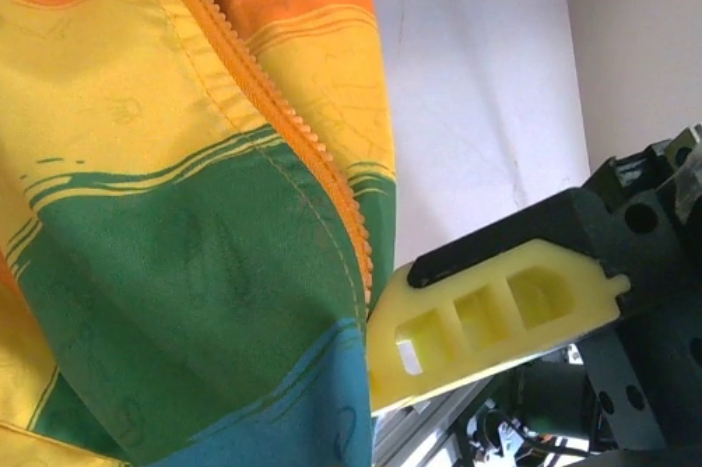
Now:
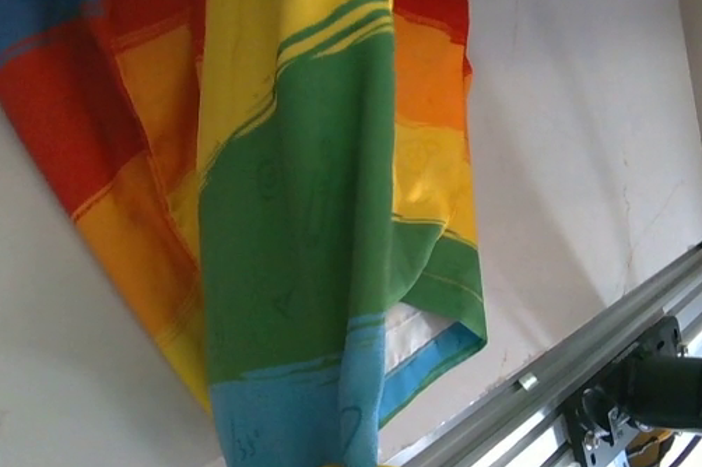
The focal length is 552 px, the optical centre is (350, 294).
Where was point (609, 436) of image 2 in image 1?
[499, 451]
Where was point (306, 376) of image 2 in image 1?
moved
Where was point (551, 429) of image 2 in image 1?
[444, 449]
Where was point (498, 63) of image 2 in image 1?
[385, 62]
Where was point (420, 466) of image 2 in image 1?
out of view
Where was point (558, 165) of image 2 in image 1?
[449, 171]
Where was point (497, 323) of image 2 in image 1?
hidden
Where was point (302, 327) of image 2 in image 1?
moved
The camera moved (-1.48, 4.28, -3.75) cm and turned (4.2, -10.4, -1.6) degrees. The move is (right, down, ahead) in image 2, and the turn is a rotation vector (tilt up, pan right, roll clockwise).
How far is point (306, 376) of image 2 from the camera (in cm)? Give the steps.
Same point in image 1: it moved, so can't triangulate
Estimated depth ≈ 9.9 cm
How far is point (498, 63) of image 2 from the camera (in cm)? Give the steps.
Same point in image 1: (385, 62)
Lens distortion: small
Corrected for the turn = (385, 62) rotated by (-4.2, 10.4, 1.6) degrees = (492, 105)
Disparity in y = 105 - 63 = 42 px
Pixels from centre = 105 - 294 = -189 px
Depth = (focal length × move down - pixels from centre × move ahead) / disparity = (552 × 4.28 - (-189) × (-3.75)) / 42 = (2362.56 - 708.75) / 42 = 1653.81 / 42 = 39.4 cm
